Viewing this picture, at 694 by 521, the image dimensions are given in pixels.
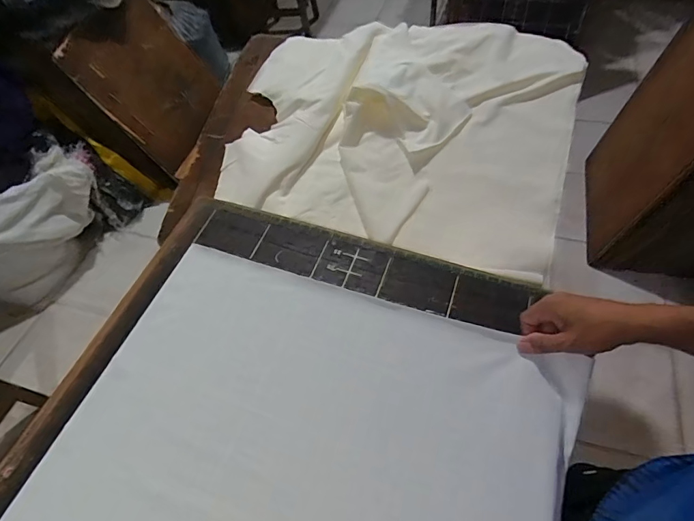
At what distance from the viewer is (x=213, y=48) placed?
101.67 inches

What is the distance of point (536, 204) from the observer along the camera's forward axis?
2.620ft

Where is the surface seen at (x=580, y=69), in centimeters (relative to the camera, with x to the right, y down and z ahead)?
(48.6, -39.8, 87.1)

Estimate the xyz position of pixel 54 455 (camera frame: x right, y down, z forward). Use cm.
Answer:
(-34.1, 22.7, 50.7)

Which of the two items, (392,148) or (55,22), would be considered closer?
(392,148)

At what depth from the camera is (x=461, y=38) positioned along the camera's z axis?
0.909 meters

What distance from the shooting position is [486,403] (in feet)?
1.695

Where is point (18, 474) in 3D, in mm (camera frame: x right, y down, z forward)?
(-384, 250, 509)

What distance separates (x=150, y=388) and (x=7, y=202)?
1496 mm

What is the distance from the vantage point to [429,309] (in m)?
0.575

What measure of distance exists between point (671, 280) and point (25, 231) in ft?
8.429

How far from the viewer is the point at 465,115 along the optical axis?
0.888 metres

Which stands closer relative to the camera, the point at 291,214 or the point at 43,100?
the point at 291,214

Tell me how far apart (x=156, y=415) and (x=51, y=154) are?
1590mm

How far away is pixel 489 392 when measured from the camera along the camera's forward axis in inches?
20.48

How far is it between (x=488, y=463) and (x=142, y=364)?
1.469 feet

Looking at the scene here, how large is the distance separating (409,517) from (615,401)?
1289 millimetres

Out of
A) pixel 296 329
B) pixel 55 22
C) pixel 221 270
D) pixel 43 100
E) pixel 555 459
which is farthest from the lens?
pixel 43 100

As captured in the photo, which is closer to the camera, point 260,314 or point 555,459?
point 555,459

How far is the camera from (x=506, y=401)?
0.512 meters

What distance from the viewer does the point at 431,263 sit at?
62.0 centimetres

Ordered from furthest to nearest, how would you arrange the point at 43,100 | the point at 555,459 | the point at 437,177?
the point at 43,100 → the point at 437,177 → the point at 555,459

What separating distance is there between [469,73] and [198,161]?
25.17 inches
